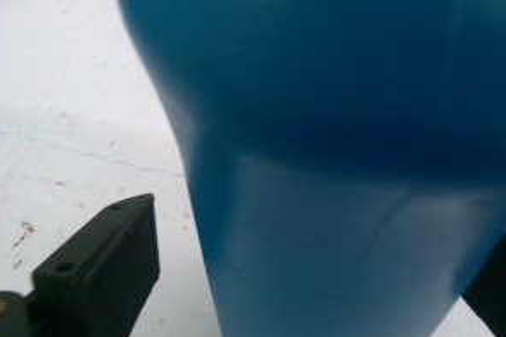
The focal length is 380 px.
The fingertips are 7.8 centimeters off the work surface.
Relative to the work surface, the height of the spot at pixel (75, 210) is 0.0 centimeters.
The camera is 17.0 centimeters above the work surface.
